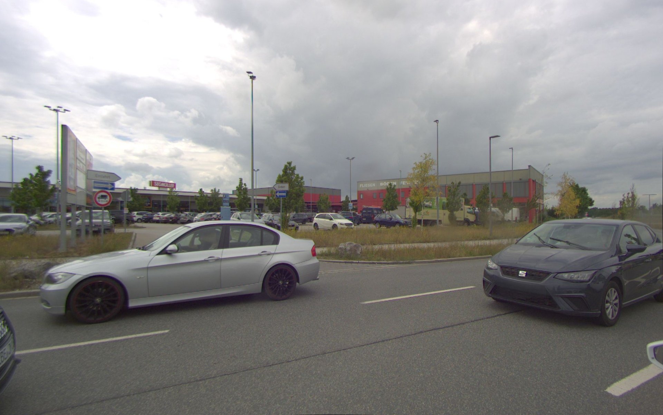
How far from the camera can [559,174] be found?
145 feet

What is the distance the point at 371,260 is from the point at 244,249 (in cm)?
618

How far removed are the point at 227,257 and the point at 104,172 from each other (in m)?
9.94

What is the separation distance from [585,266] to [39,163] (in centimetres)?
4368

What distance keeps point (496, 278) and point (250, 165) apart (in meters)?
20.1

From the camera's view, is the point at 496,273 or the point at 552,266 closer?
the point at 552,266

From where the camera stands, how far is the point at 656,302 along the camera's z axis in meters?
5.83

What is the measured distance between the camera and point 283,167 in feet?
77.4

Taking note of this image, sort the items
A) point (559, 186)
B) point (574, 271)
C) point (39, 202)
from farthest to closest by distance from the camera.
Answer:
point (559, 186), point (39, 202), point (574, 271)

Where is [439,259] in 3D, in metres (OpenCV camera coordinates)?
(3.78, 1.69, 12.24)

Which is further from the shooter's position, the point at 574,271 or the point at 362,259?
the point at 362,259

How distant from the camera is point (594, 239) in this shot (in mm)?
6914

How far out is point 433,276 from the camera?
27.5 feet

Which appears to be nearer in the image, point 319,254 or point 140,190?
point 319,254

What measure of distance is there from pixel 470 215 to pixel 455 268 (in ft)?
110

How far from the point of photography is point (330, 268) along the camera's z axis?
22.6ft

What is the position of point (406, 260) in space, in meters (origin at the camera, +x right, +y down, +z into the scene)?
(2.46, 1.66, 11.55)

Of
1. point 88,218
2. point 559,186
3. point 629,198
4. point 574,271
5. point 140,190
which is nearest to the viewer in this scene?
point 574,271

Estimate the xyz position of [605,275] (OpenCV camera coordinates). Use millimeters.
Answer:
(4021, 936, 5033)

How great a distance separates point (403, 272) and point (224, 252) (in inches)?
198

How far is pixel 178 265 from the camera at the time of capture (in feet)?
17.3

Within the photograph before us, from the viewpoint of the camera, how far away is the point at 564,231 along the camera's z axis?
643 centimetres

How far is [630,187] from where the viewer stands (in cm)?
3796
